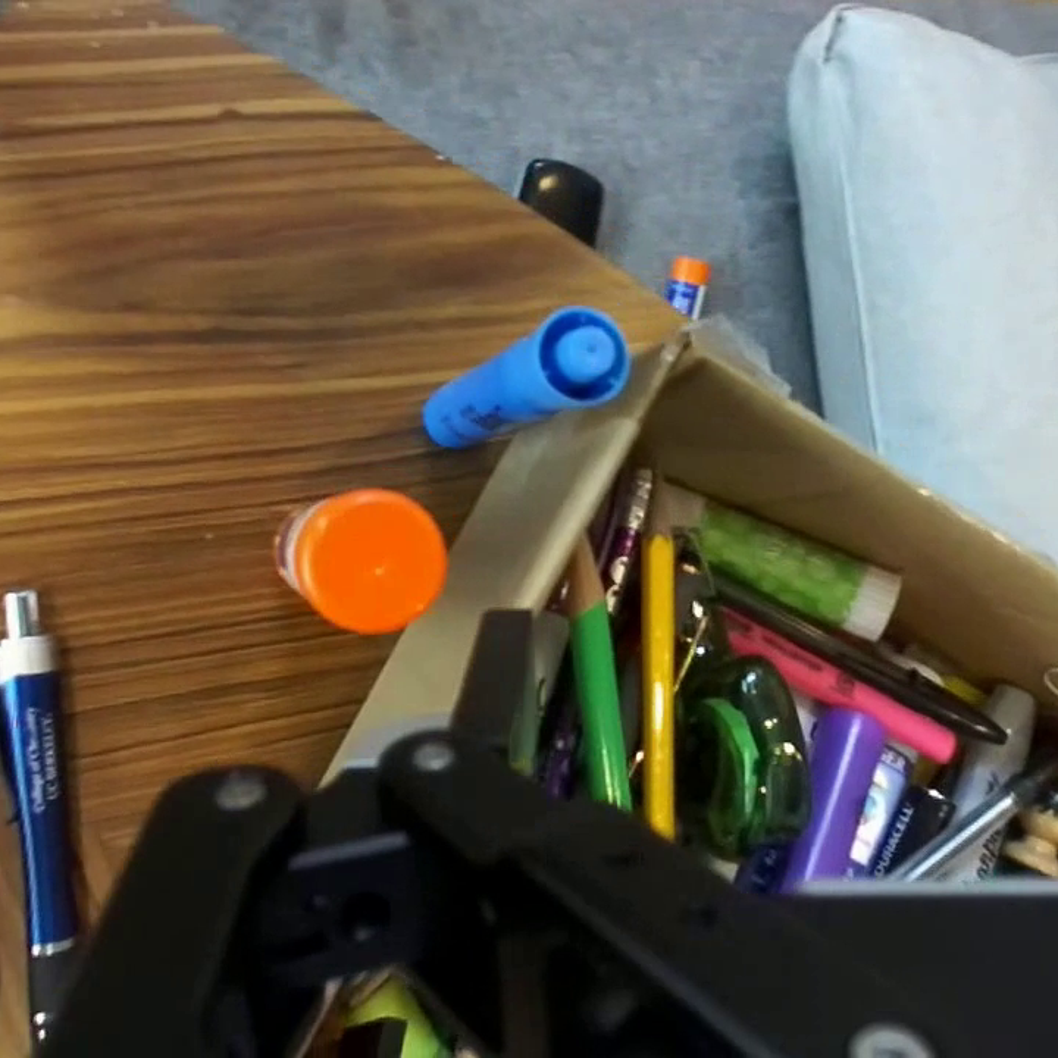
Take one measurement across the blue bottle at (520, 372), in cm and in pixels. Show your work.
Real size ≈ 1.6 cm
Opposite edges: (512, 344), (536, 423)
Size in pixels = sqrt((536 - 512)^2 + (423 - 344)^2) = 83 px
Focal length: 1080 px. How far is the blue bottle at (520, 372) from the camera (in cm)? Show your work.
Depth = focal length * real size / size in pixels = 1080 * 1.6 / 83 = 20.8 cm
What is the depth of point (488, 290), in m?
0.31
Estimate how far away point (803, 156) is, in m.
0.77
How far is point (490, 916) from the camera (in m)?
0.10
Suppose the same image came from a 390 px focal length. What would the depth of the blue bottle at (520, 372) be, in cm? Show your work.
Depth = focal length * real size / size in pixels = 390 * 1.6 / 83 = 7.5 cm
